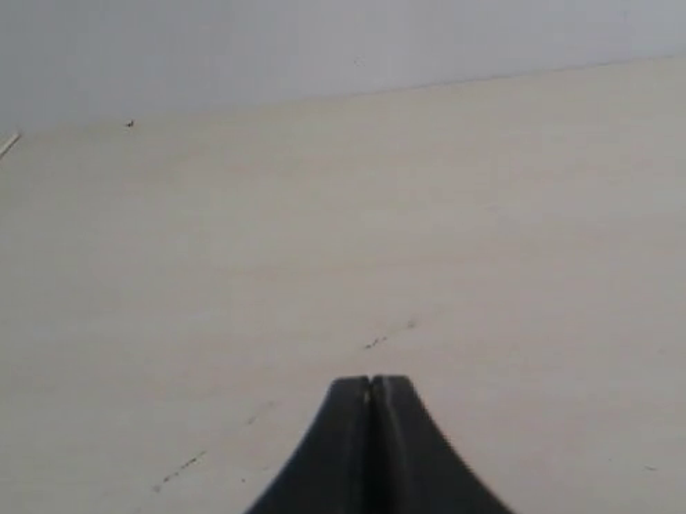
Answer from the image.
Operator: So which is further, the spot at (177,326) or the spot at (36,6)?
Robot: spot at (36,6)
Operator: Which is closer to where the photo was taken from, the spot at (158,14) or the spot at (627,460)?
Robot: spot at (627,460)
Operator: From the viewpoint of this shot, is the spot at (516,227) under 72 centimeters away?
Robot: Yes.
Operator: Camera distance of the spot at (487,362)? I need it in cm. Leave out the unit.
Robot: 36
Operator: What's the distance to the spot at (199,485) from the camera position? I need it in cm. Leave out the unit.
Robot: 33
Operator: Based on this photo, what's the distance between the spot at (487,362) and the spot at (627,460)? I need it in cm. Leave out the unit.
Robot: 8
